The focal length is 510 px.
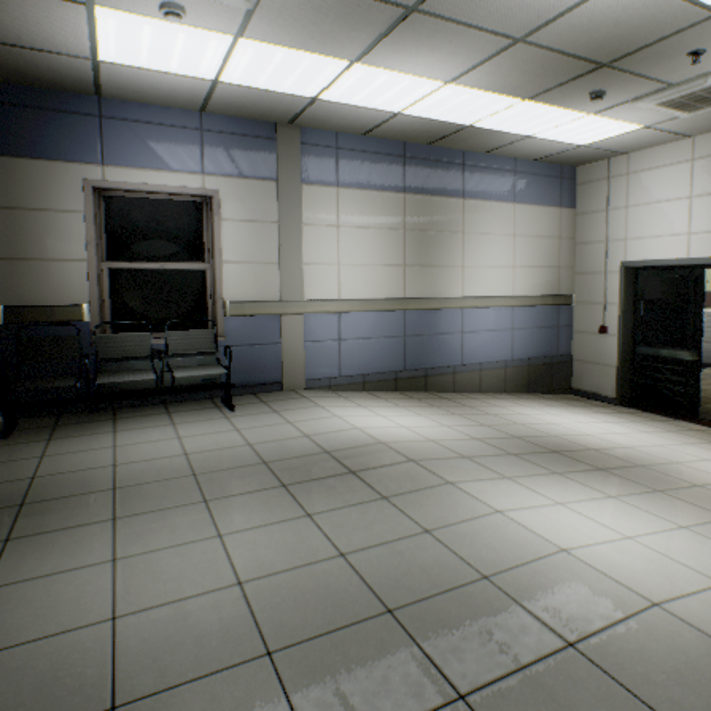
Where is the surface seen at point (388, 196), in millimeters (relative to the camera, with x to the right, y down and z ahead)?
(478, -2197, 6839)

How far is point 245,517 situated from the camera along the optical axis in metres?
3.07

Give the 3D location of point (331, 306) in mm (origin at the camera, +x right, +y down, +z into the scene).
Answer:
(-286, -663, 6647)

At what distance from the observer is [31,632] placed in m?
2.16

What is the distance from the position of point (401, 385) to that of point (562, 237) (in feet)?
12.6

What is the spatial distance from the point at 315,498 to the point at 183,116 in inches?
182

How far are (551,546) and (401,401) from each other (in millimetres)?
3896

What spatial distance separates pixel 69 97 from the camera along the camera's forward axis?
17.3 ft

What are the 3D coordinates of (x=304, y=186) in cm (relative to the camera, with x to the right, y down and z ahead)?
(-62, -214, 635)

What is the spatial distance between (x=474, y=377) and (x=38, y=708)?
6.71 meters

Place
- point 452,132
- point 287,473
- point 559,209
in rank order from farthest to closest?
point 559,209
point 452,132
point 287,473

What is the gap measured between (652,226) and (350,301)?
4556 millimetres

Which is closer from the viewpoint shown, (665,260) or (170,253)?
(170,253)

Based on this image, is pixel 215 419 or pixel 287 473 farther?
pixel 215 419

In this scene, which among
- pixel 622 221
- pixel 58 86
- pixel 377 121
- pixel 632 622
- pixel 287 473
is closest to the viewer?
pixel 632 622

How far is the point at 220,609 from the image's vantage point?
2232mm

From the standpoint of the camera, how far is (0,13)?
12.2 feet

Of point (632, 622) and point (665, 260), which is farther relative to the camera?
point (665, 260)

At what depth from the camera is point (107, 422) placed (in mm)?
5261

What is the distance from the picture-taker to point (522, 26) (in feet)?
11.9

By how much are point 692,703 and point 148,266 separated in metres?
5.83

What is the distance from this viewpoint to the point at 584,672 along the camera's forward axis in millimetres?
1783

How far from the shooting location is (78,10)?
143 inches
